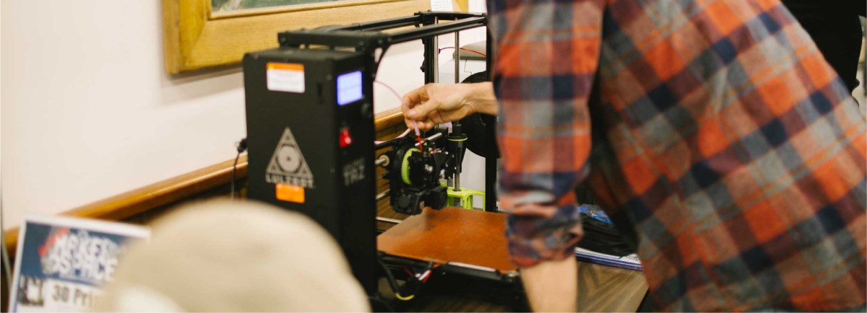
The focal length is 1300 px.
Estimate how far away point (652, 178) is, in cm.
217.6
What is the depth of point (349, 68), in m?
2.31
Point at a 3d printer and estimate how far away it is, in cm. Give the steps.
Location: (339, 131)
Edge pixels: (329, 27), (371, 292)
Span in the image = √((371 − 329)² + (292 − 27)²) = 268 px
Actual span ≈ 49.0 cm
Distance = focal length × actual span / span in the image = 1300 × 49.0 / 268 = 237.7 cm
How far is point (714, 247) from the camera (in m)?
2.18
